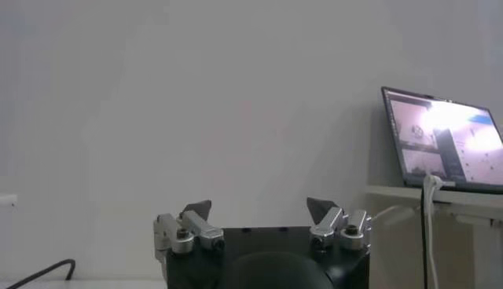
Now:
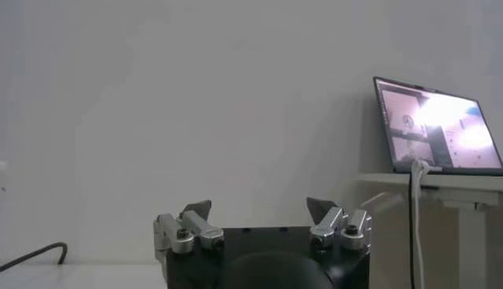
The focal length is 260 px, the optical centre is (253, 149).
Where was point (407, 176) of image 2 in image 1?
[419, 191]
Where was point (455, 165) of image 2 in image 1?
[467, 177]
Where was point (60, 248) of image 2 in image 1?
[69, 265]
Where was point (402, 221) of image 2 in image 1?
[413, 234]
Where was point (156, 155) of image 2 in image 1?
[164, 169]
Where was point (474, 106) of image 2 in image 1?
[485, 115]
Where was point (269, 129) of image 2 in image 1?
[276, 141]
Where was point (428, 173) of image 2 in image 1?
[441, 188]
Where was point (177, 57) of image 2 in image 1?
[185, 71]
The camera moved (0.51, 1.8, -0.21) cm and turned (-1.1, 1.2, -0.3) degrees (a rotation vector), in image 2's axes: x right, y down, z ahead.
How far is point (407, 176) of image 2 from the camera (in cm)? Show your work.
Same point in image 1: (419, 191)
Lens distortion: small
With the camera's turn undone = (419, 191) rotated by (1.1, -1.2, 0.3) degrees = (411, 186)
Parallax in y = 186 − 176 = 10 px
Pixels from centre = 186 − 149 = 37 px
Depth = (focal length × move down − pixels from centre × move ahead) / parallax = (260 × 1.8 − 37 × (-0.21)) / 10 = (468 − (-7.77)) / 10 = 475.77 / 10 = 47.6 cm
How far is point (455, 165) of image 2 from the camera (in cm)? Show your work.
Same point in image 1: (467, 177)
Lens distortion: small
With the camera's turn undone = (467, 177) rotated by (1.1, -1.2, 0.3) degrees = (457, 173)
Parallax in y = 173 − 165 = 8 px, too small to triangulate
Depth ≈ 62.6 cm
